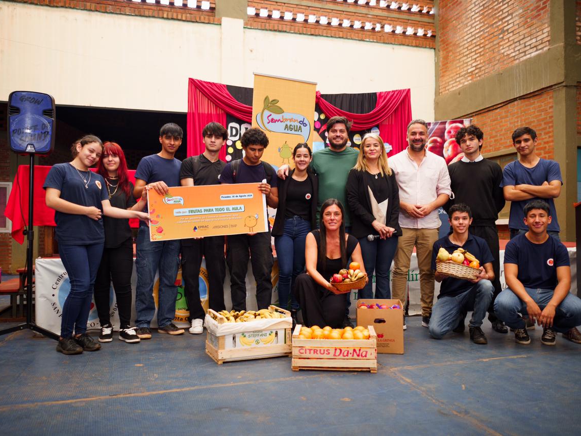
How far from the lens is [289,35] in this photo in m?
9.27

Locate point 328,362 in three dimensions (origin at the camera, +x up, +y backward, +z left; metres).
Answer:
(-0.99, -3.04, -0.26)

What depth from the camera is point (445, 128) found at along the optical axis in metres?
7.79

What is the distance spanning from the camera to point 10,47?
8075mm

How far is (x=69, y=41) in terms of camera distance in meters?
8.26

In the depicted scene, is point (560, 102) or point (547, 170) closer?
point (547, 170)

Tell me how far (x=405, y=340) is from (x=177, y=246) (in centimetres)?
222

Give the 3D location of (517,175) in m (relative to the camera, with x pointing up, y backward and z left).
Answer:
(0.40, -4.22, -2.16)

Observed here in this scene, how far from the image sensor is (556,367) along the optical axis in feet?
10.2

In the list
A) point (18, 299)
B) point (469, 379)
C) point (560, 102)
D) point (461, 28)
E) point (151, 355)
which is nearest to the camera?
point (469, 379)

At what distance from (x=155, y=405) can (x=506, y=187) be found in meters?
3.54

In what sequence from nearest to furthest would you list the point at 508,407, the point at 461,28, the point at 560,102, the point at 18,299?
the point at 508,407, the point at 18,299, the point at 560,102, the point at 461,28

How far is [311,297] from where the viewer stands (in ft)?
11.9

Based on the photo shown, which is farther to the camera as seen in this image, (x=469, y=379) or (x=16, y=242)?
(x=16, y=242)

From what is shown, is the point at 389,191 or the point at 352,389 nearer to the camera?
the point at 352,389

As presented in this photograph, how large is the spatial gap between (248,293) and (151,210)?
1460mm

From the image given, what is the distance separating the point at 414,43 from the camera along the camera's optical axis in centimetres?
1008

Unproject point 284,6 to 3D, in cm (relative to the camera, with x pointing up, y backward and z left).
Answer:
(441, -931, 12)

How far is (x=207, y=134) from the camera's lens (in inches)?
158

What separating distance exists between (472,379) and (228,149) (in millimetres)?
5869

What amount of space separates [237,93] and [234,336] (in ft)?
18.4

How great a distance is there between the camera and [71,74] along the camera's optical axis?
27.2 feet

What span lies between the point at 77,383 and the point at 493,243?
3.59m
